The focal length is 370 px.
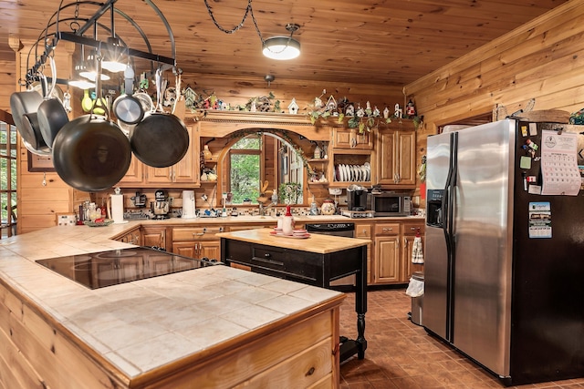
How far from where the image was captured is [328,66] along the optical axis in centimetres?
457

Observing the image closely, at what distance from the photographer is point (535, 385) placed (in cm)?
242

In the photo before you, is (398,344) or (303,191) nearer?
(398,344)

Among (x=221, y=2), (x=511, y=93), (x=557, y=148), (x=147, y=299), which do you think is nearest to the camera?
(x=147, y=299)

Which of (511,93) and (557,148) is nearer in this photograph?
(557,148)

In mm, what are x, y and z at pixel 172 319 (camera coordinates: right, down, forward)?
(-353, 368, 1097)

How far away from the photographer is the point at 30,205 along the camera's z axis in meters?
3.74

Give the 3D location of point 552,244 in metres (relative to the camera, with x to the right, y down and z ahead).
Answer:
(1.71, 0.33, 2.45)

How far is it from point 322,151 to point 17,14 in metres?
3.50

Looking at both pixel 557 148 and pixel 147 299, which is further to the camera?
pixel 557 148

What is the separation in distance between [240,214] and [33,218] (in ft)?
7.43

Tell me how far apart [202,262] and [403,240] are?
3.35m

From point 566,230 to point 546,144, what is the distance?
59cm

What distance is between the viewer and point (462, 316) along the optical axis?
275 cm

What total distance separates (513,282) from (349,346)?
120 centimetres

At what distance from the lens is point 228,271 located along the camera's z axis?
5.64 ft

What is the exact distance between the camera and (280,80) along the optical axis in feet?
16.5

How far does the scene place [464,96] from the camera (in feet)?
13.8

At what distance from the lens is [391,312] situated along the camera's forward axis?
3.85m

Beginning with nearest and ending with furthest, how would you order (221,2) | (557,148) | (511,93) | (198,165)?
(557,148) → (221,2) → (511,93) → (198,165)

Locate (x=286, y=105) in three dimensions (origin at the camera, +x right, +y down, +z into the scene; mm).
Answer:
(-81, -1217, 5074)

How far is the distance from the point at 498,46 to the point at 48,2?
403 cm

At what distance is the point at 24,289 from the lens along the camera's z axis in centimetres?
140
